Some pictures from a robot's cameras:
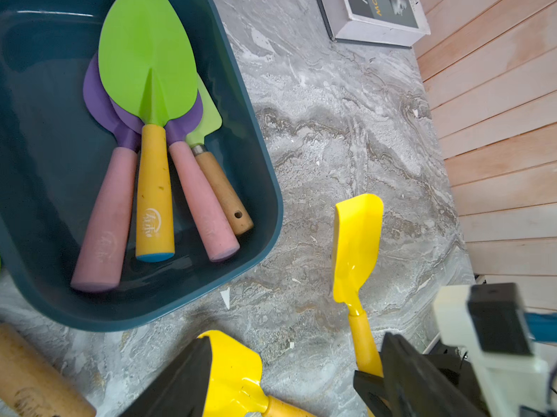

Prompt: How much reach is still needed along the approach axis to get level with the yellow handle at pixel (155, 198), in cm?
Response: around 10.1 centimeters

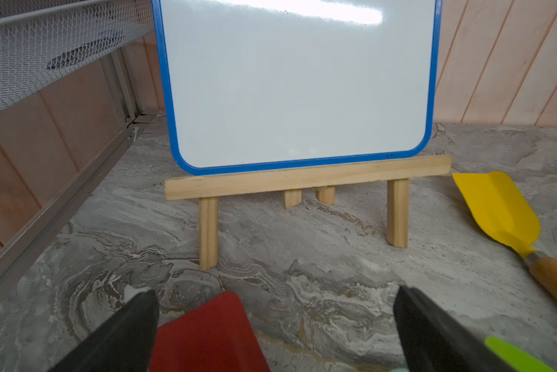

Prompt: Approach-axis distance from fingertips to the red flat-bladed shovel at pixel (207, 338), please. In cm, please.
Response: around 4.1 centimeters

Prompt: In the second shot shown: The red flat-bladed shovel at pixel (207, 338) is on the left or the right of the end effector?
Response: left

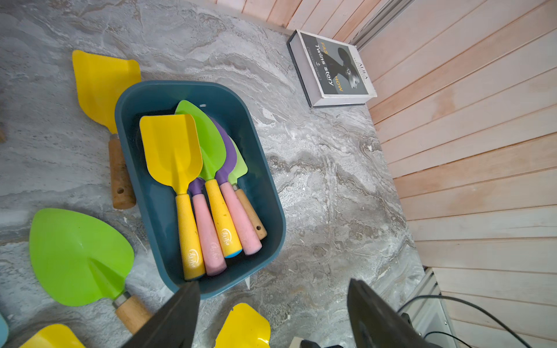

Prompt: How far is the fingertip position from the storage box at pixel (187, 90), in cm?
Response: around 26.7 centimeters

